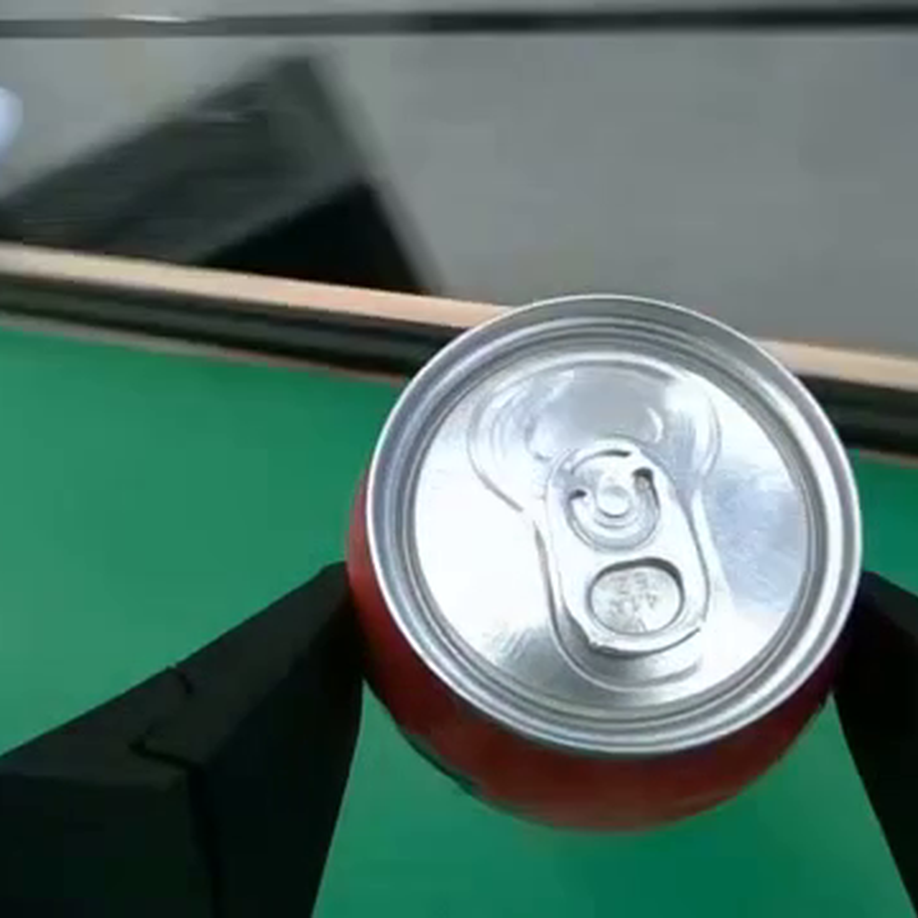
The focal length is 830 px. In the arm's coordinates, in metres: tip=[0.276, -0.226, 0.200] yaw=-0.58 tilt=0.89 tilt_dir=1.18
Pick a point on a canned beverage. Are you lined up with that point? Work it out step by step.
Canned beverage: pixel (605, 531)
Spot straight below the gripper: (602, 603)
Error right in the picture ≈ 0.004 m
Error up in the picture ≈ -0.001 m
Picture right, in the arm's axes = (cos(yaw), sin(yaw)) = (cos(-0.58), sin(-0.58)) = (0.836, -0.548)
Picture up, in the arm's axes = (-sin(yaw), cos(yaw)) = (0.548, 0.836)
Move = error right × picture right + error up × picture up = 0.004 × (0.836, -0.548) + (-0.001) × (0.548, 0.836) = (0.003, -0.003) m
Target = tip + move = (0.276, -0.226) + (0.003, -0.003) = (0.279, -0.229) m
Length of the move = √(0.003² + (-0.003)²) = 0.004 m
Lined up (within 0.02 m)? 0.004 < 0.02, so yes
